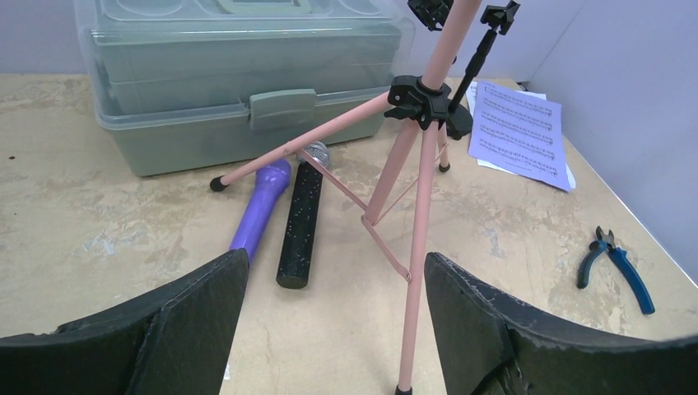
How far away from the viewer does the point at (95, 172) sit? Around 48.3 centimetres.
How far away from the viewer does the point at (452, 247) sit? Around 54.3 centimetres.
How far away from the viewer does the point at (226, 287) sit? Around 12.2 centimetres.
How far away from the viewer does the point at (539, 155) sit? Around 73.7 centimetres.
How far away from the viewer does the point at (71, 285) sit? Around 39.1 centimetres.
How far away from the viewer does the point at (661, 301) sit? Around 57.0 centimetres.
